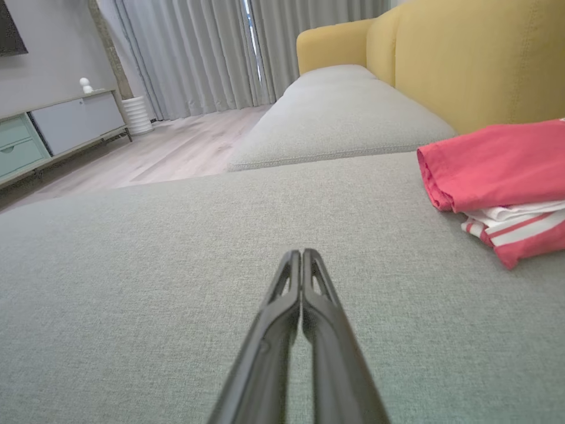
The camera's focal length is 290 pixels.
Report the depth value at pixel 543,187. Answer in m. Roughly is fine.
around 0.21 m
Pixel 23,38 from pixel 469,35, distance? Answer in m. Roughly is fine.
around 3.10 m
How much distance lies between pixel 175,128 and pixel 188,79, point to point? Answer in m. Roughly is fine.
around 0.82 m
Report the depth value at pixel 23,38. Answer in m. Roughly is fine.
around 2.33 m
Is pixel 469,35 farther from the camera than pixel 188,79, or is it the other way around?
pixel 188,79
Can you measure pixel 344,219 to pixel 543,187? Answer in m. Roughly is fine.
around 0.16 m
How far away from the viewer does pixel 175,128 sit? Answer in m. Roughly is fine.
around 3.27 m
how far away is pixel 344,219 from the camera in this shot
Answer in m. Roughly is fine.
around 0.28 m
